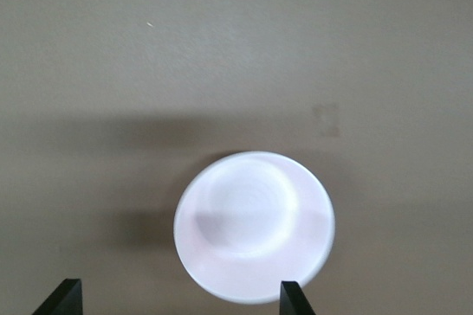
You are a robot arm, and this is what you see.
Compared with the jaws, the pink bowl at (254, 227) is off to the right.
The axial distance from the jaws to the pink bowl at (254, 227) is 13.3 centimetres.
